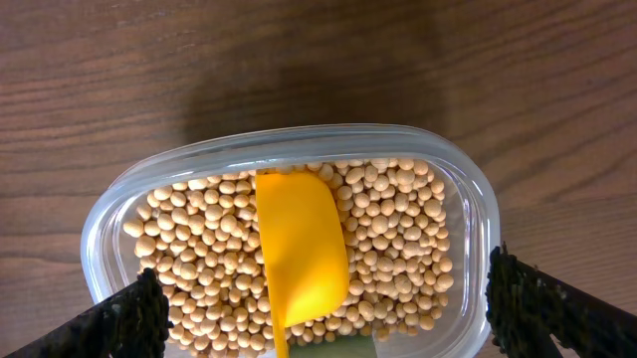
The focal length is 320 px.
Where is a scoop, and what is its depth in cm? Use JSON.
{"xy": [300, 224], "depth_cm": 13.0}
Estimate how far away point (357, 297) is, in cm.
15.4
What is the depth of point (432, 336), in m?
0.153
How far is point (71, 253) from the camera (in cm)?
20.1
